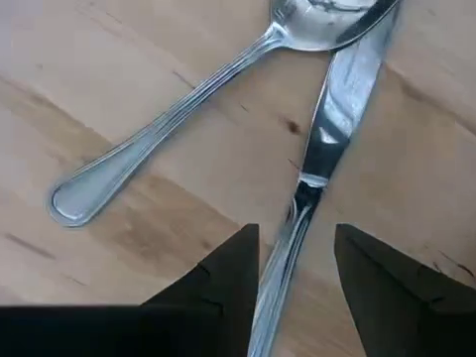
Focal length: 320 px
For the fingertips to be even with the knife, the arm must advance 1.5 inches.
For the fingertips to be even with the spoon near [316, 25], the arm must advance 1.6 inches.
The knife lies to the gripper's right.
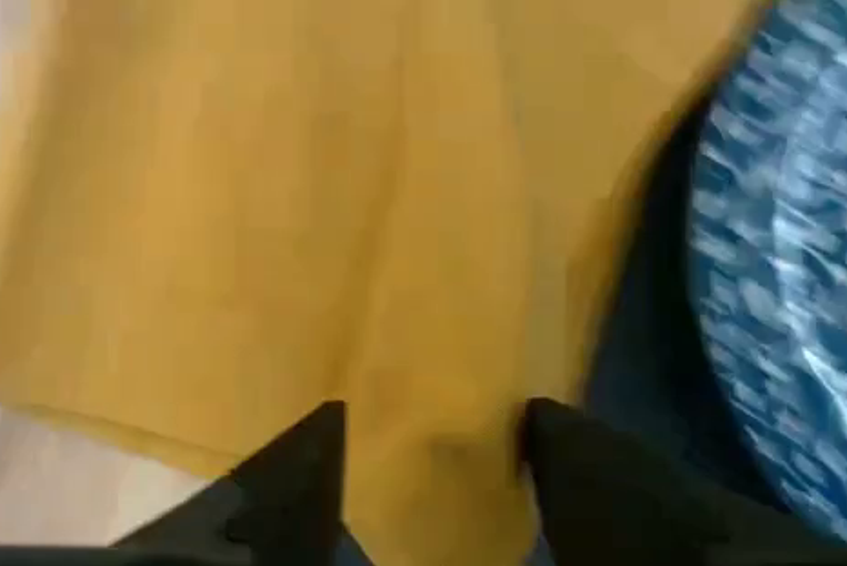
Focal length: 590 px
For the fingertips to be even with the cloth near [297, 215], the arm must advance 3.5 inches.
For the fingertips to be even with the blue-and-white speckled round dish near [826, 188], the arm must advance 3.1 inches.
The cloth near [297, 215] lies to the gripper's left.
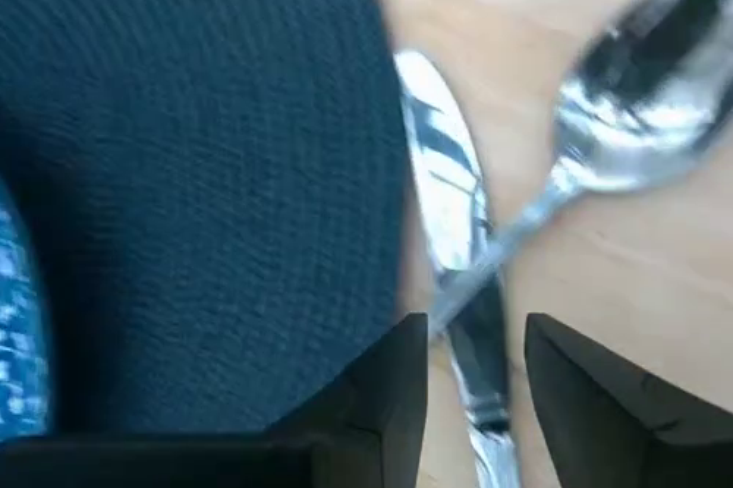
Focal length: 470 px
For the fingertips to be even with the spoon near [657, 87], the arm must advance 0.9 inches.
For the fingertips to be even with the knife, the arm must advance 1.7 inches.
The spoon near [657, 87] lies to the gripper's right.
